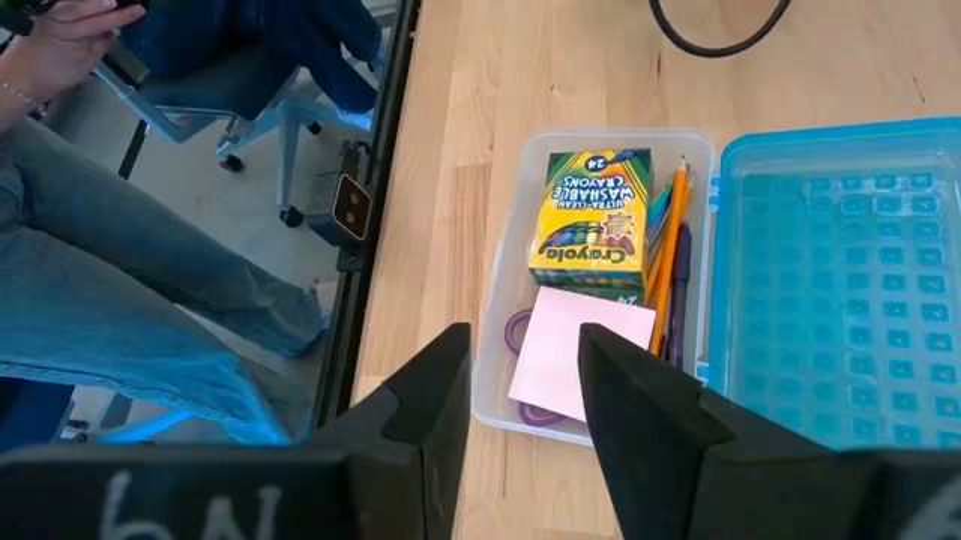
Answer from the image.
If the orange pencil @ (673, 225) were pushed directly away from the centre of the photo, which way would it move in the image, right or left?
Right.
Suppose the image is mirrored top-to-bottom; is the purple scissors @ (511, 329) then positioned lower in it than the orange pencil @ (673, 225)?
No.
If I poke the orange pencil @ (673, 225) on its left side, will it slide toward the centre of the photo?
No.
